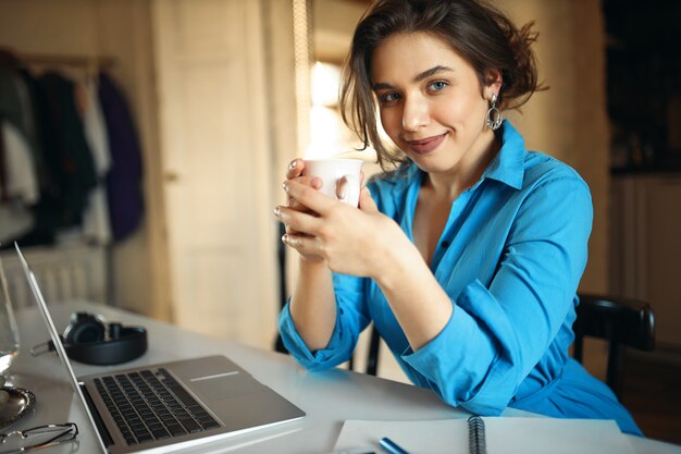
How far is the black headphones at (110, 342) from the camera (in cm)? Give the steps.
Endpoints: (63, 332), (145, 353)
Actual size: about 15.2 cm
Size in pixels = sqrt((145 - 63)^2 + (353 - 332)^2) = 85 px
Focal length: about 620 px
Depth = focal length * actual size / size in pixels = 620 * 15.2 / 85 = 110.9 cm
